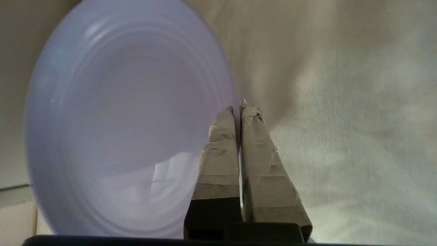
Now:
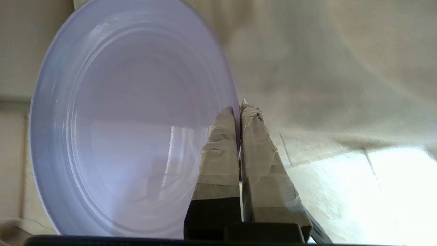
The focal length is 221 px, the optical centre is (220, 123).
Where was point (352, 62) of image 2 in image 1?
out of view
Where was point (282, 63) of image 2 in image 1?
[338, 180]
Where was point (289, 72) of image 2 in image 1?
[348, 194]
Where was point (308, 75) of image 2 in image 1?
[379, 204]
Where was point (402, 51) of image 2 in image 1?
out of view
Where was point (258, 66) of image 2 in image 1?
[303, 176]
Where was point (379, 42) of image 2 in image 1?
out of view
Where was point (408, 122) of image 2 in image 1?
out of view
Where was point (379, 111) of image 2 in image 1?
out of view
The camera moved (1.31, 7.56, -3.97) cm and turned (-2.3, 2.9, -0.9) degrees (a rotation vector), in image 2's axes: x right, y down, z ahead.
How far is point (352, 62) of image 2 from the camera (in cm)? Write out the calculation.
In image 1: out of view, so can't triangulate
Estimated depth ≈ 14.6 cm
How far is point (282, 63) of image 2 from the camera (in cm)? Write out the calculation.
In image 1: (338, 180)
Lens distortion: small
Corrected for the turn = (338, 180) rotated by (2.3, -2.9, 0.9) degrees = (322, 171)
Disparity in y = 171 - 63 = 108 px
Pixels from centre = 171 - 123 = 48 px
Depth = (focal length * move down - pixels from centre * move ahead) / disparity = (221 * 7.56 - 48 * (-3.97)) / 108 = (1670.76 - (-190.56)) / 108 = 1861.32 / 108 = 17.2 cm
